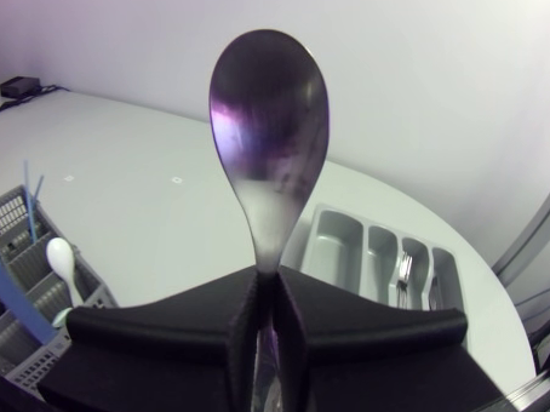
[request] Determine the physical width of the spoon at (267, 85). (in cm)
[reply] about 3.3 centimetres
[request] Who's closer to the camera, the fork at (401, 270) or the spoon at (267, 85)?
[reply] the spoon
